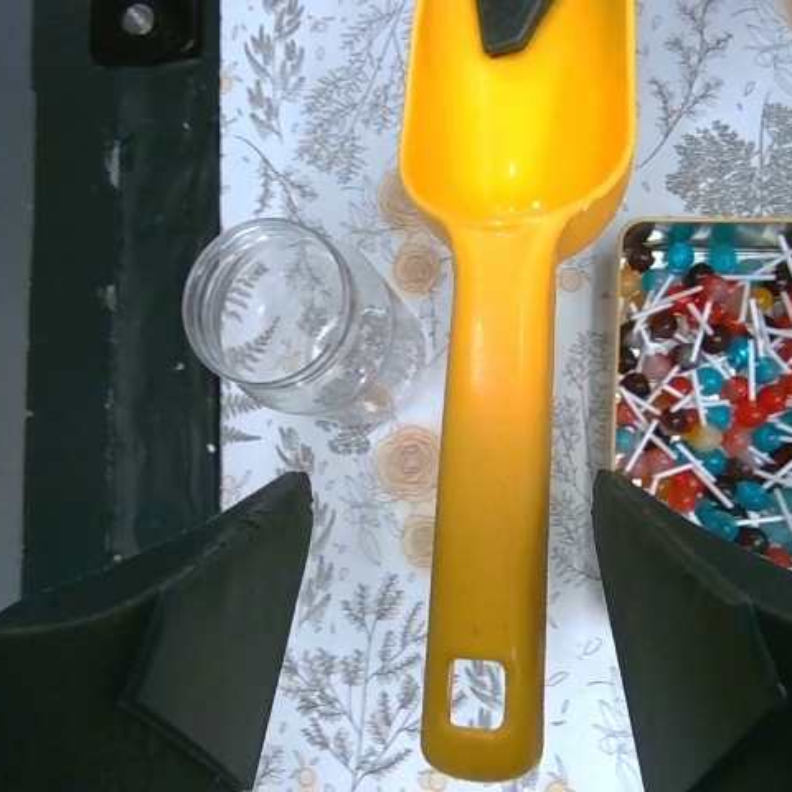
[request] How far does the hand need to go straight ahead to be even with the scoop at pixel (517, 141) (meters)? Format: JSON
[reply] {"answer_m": 0.094}
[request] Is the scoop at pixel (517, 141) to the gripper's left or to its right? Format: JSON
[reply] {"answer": "right"}
